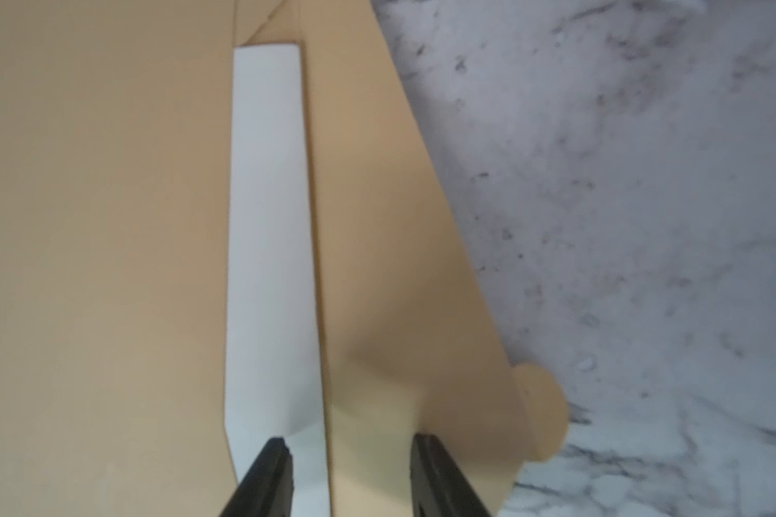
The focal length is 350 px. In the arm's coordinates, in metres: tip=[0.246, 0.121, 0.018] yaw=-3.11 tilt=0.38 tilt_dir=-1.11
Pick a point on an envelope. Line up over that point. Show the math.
Envelope: at (36, 103)
Where the gripper would land: (346, 452)
Gap right in the image ~ -0.091 m
Gap up in the image ~ 0.090 m
Image right, in the arm's axes = (cos(yaw), sin(yaw)) = (cos(-3.11), sin(-3.11)) = (-1.000, -0.032)
Image up, in the arm's axes = (-sin(yaw), cos(yaw)) = (0.032, -1.000)
Move = gap right * image right + gap up * image up = -0.091 * (-1.000, -0.032) + 0.090 * (0.032, -1.000) = (0.094, -0.087) m
New position = tip + move = (0.246, 0.121) + (0.094, -0.087) = (0.340, 0.034) m
Distance to move = sqrt(0.094**2 + (-0.087)**2) = 0.128 m
Lined up to begin with (within 0.02 m)? 0.128 >= 0.02, so no
